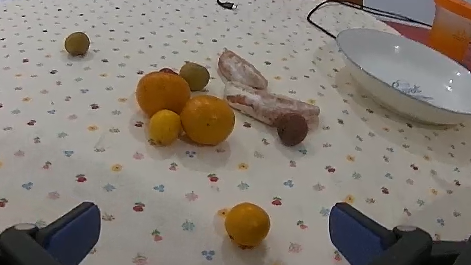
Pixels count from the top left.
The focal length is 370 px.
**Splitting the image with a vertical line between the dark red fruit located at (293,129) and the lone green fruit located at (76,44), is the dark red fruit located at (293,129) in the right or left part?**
right

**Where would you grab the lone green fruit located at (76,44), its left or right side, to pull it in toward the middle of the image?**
right

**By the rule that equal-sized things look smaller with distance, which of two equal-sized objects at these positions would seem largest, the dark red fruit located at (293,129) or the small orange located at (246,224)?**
the small orange

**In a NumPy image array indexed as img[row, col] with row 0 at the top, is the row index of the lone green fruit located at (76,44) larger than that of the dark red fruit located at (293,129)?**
no

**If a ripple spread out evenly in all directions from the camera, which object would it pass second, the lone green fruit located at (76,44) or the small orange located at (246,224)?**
the lone green fruit

